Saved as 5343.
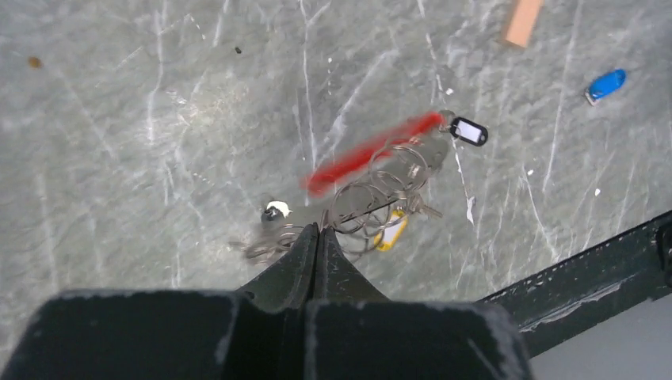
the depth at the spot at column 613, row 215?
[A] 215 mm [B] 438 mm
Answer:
B
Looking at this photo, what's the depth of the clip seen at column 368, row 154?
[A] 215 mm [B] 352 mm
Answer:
B
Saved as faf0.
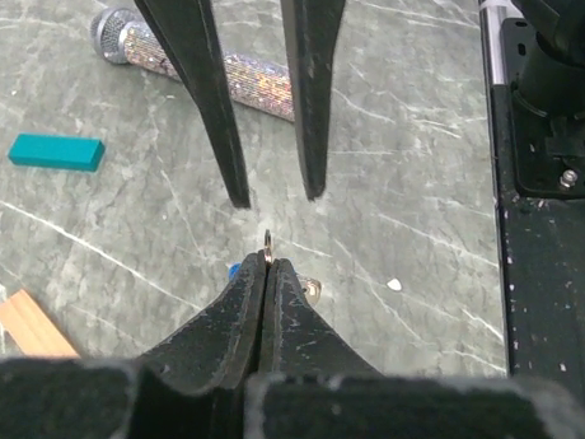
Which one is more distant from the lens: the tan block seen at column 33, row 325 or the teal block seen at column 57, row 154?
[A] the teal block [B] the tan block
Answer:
A
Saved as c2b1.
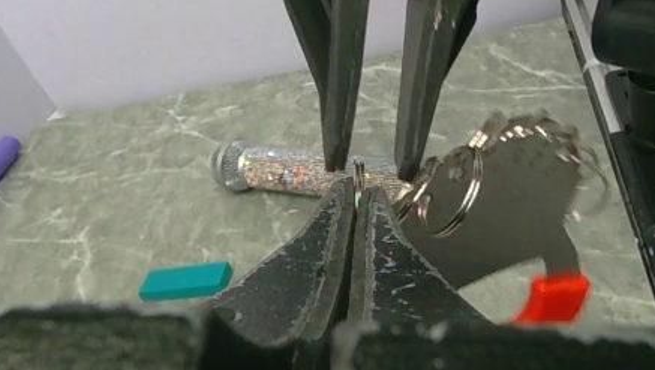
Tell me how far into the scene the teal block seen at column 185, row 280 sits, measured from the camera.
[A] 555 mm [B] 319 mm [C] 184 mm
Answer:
A
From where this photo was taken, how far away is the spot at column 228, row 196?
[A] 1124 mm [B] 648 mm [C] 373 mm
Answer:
B
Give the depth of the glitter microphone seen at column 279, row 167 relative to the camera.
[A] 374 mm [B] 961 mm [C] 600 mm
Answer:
C
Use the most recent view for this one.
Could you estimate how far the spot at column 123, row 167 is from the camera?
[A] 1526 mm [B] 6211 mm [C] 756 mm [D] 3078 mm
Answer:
C
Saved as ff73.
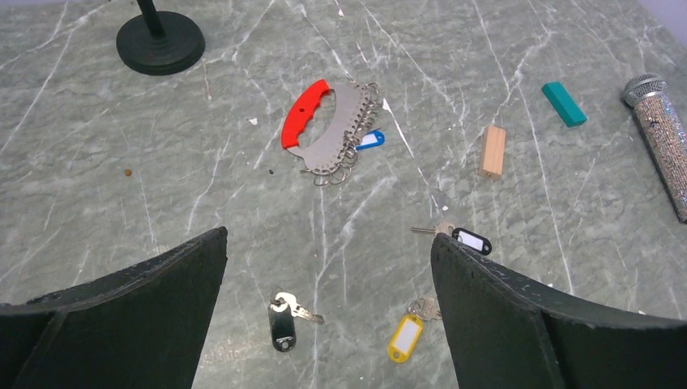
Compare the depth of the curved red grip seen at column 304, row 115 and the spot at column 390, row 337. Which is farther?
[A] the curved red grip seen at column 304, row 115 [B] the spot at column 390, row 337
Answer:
A
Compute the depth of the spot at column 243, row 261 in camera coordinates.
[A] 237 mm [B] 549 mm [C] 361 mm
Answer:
C
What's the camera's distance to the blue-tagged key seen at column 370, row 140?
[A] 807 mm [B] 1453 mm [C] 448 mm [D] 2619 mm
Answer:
C
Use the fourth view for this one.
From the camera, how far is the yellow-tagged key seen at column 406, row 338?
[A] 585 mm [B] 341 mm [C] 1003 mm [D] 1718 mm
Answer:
B
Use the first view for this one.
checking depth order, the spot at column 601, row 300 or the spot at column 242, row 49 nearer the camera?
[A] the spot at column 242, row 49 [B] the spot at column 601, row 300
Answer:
A
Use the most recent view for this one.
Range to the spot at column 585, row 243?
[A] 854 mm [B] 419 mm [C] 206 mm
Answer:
B
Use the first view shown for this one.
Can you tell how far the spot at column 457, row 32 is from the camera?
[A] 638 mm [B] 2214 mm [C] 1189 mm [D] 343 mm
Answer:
D
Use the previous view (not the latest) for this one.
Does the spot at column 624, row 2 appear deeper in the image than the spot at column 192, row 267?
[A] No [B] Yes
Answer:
A
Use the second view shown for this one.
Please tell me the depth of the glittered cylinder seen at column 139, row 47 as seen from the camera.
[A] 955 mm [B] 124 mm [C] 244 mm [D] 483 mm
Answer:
D
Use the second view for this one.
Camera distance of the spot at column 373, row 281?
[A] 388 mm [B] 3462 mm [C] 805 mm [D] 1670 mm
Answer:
A
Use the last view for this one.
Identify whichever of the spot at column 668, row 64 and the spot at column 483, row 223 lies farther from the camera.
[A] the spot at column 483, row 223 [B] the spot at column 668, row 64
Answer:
B
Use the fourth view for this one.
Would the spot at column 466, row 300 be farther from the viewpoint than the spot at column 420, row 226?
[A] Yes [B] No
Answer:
B
